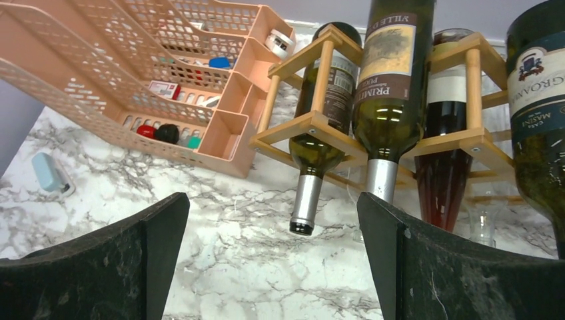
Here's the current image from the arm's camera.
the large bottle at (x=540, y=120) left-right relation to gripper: right
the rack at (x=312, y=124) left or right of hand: right
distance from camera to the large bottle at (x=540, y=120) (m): 0.250
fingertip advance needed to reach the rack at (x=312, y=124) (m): 0.130
